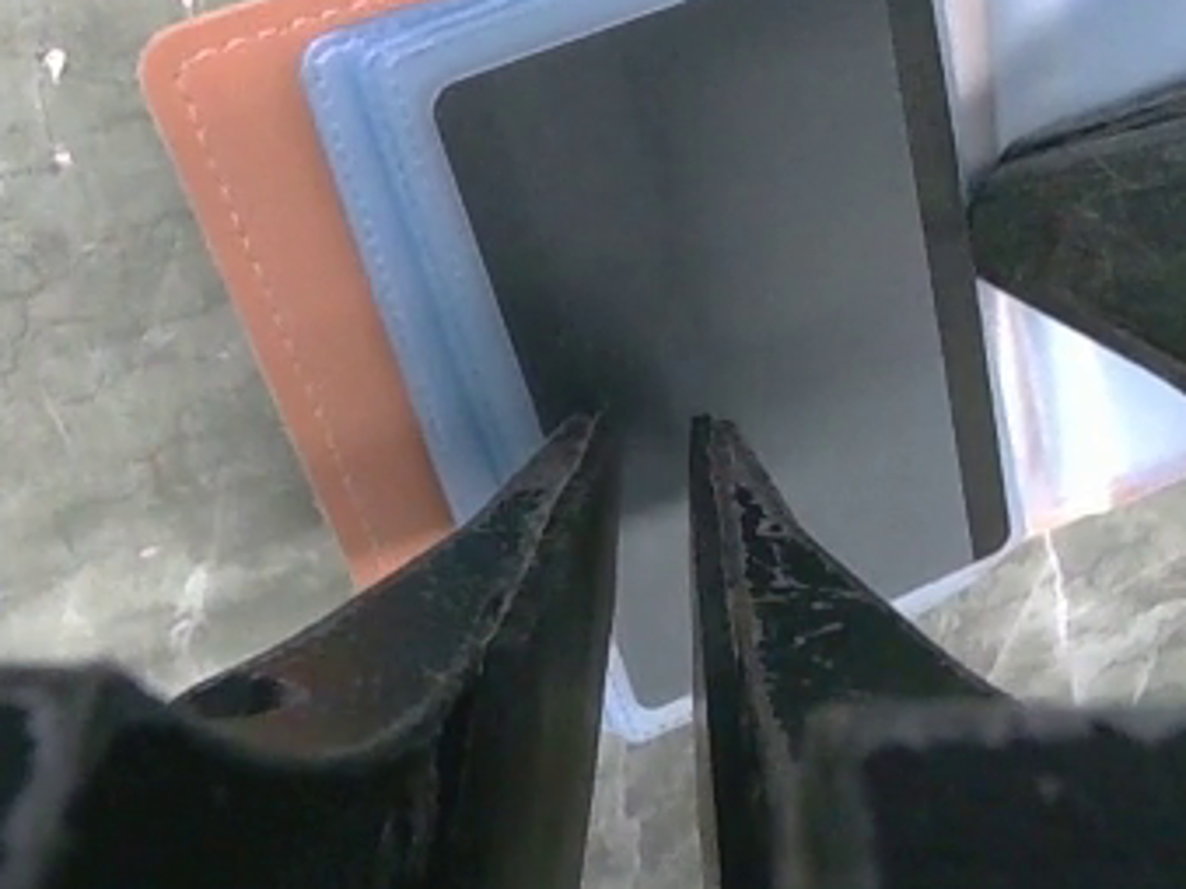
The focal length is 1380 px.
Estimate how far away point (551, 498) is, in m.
0.117
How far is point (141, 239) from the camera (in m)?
0.138
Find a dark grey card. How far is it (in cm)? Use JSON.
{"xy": [711, 190], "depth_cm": 14.8}
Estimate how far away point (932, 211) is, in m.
0.159
